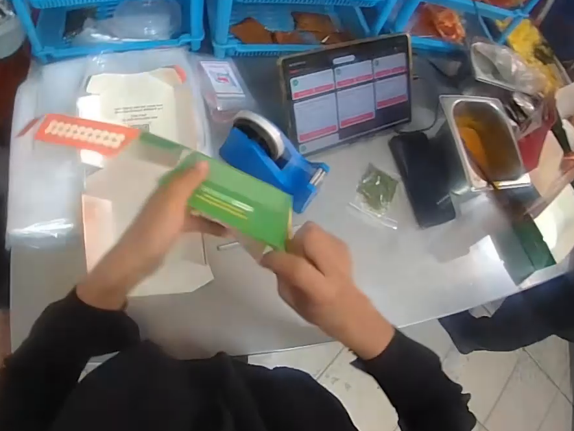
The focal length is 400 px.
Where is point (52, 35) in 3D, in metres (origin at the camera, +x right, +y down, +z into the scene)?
(-0.426, -0.335, 0.592)

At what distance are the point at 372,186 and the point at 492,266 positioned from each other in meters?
0.268

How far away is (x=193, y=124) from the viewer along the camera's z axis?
550mm

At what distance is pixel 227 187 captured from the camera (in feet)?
1.008

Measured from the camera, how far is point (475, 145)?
697mm

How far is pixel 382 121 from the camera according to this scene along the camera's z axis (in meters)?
0.661

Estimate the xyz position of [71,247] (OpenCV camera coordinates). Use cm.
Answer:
(-28.3, 4.8, 47.5)

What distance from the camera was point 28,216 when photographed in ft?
1.537

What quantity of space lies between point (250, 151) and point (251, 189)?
0.251 m

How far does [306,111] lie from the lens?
59.3 cm

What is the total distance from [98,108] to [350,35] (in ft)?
1.656

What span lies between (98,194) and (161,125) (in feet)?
0.434

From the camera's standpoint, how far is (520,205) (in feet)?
2.263

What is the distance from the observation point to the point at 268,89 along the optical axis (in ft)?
2.074

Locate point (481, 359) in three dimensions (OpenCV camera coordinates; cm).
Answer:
(81.6, 58.7, 142.1)

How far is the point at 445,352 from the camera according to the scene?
1.404 metres
